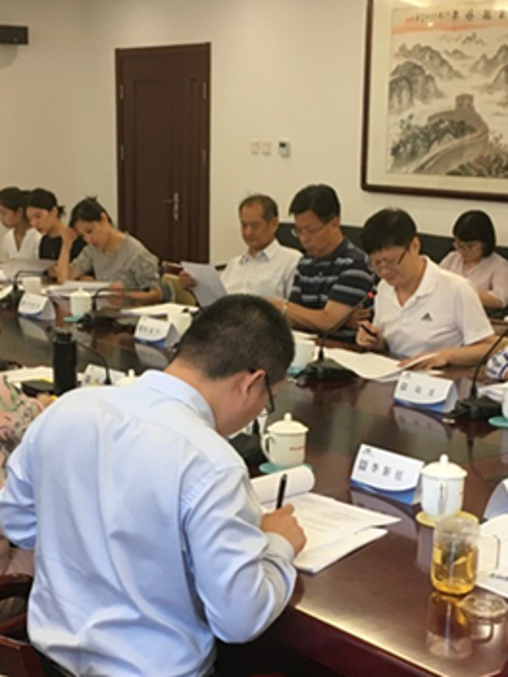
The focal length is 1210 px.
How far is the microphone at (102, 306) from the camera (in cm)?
506.0
